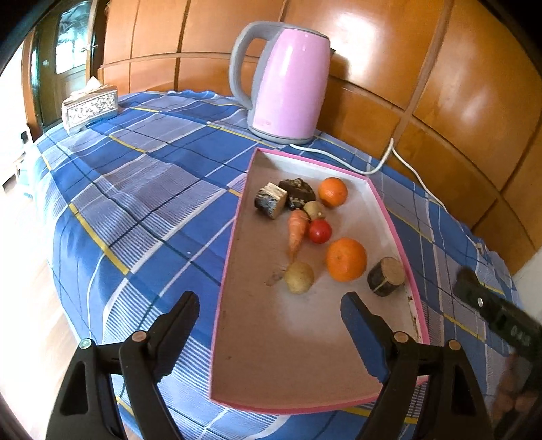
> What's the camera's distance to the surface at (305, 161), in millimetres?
It's about 289 millimetres away.
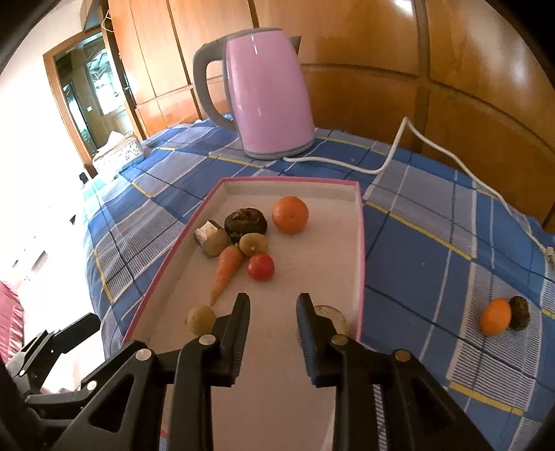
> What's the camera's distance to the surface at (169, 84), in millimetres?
It's about 662 millimetres away.
